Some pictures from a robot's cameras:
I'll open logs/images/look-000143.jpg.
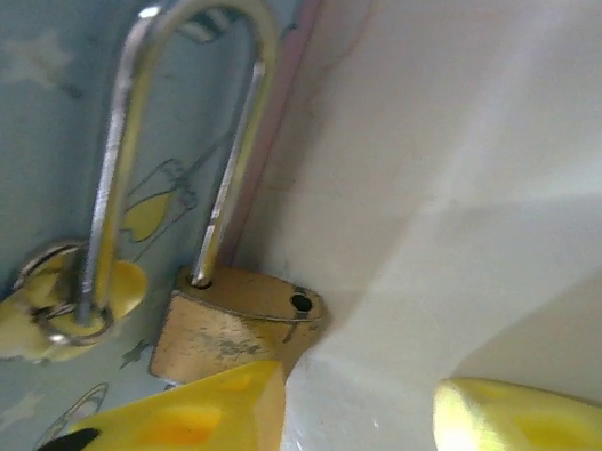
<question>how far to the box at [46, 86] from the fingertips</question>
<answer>~3.0 inches</answer>
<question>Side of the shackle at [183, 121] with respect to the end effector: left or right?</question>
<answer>Left</answer>
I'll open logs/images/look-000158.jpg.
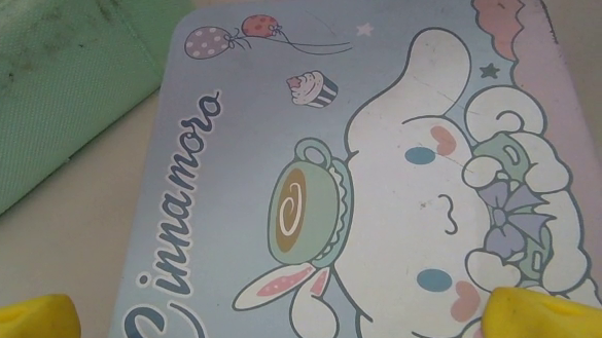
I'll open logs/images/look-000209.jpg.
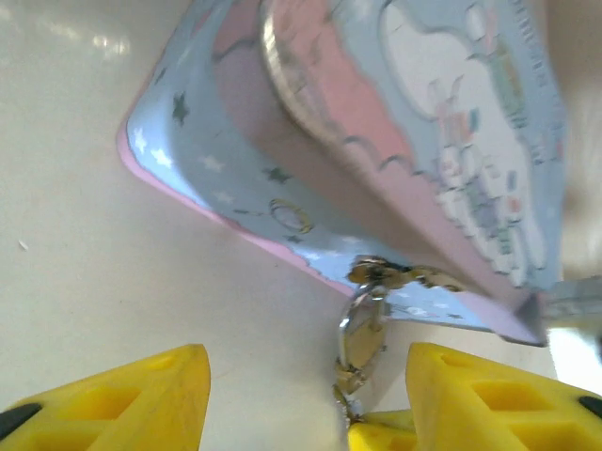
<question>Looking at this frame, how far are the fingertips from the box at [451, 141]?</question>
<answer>~2.7 inches</answer>
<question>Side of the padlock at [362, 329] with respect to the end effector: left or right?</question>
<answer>Right</answer>
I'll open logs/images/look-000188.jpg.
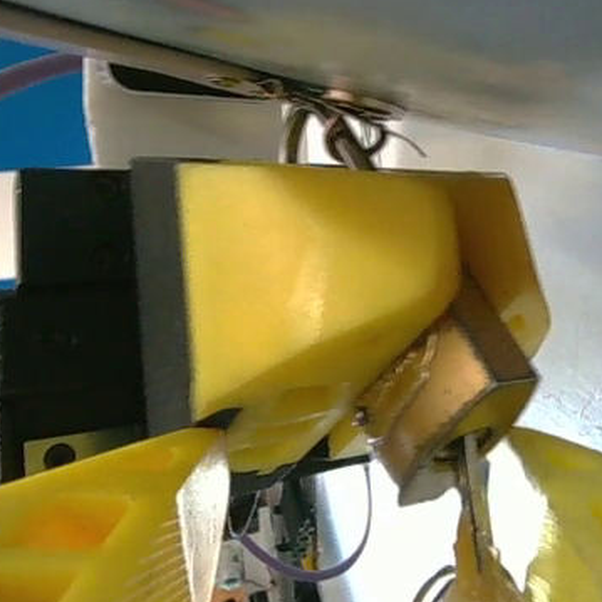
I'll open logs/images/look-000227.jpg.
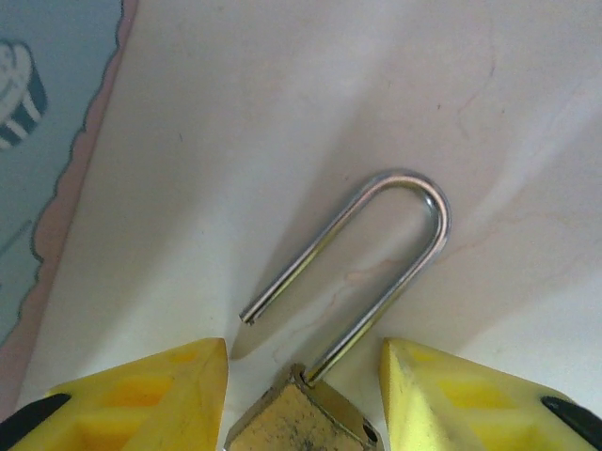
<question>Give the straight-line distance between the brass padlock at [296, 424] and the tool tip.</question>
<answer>~0.6 inches</answer>
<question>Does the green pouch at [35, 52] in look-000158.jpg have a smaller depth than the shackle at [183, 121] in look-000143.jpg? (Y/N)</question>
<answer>N</answer>
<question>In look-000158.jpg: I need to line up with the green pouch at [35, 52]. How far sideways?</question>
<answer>Left: 4.2 inches</answer>
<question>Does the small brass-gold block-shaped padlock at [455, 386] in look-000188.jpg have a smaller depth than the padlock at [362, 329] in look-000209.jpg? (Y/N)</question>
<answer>Y</answer>
